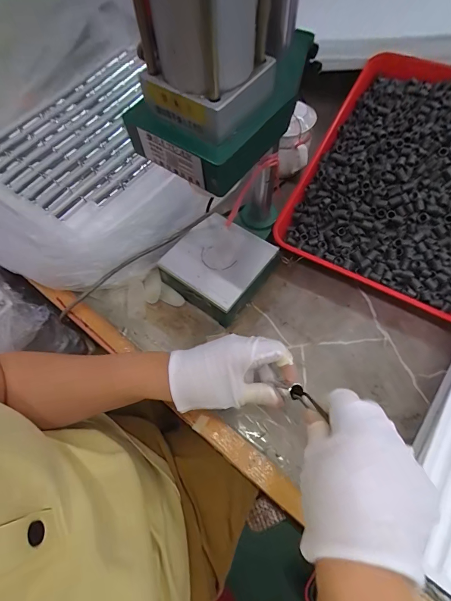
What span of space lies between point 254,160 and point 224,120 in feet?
0.157

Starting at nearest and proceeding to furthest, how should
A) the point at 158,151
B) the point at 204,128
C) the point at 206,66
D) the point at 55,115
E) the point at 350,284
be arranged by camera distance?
the point at 206,66 → the point at 204,128 → the point at 158,151 → the point at 350,284 → the point at 55,115

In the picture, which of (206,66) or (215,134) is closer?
(206,66)

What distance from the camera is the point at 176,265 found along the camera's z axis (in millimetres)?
442

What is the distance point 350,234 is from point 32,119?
56.4cm

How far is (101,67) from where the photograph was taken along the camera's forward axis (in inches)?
22.88

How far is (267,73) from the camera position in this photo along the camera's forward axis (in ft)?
0.763

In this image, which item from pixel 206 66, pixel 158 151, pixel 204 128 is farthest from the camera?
pixel 158 151

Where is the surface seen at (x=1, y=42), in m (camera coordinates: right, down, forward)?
(-0.321, -0.371, 0.465)

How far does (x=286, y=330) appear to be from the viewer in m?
0.446

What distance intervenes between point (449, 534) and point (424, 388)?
165 millimetres

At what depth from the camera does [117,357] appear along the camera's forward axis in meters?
0.350

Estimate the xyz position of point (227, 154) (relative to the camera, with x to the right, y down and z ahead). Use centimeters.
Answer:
(0.1, -10.3, 22.9)

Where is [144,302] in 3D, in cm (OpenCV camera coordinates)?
(-11.6, 0.3, 46.6)

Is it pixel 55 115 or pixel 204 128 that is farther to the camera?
pixel 55 115

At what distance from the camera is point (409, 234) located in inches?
17.19

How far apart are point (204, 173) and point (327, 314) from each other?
0.941 feet

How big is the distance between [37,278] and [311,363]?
383 millimetres

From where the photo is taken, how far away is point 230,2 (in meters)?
0.195

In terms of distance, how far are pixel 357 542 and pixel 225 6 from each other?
31.4 cm

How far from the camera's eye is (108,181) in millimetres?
497

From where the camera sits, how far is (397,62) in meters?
0.539

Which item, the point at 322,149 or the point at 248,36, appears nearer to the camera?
the point at 248,36
